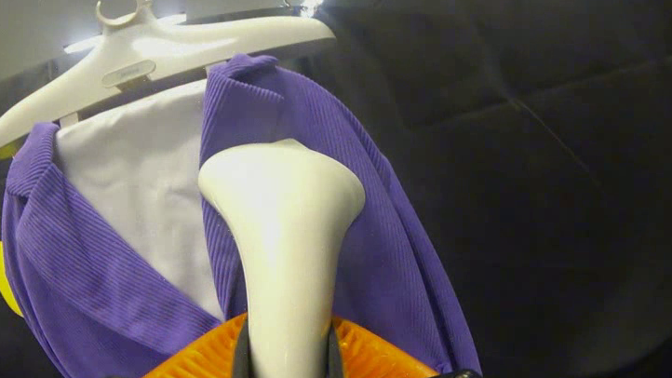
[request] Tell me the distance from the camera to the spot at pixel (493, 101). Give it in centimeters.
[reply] 54.6
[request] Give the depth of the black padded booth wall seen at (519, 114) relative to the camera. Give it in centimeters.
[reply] 50.5
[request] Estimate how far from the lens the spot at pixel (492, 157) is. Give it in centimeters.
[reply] 59.2
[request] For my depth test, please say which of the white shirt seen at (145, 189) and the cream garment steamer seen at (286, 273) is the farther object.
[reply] white shirt
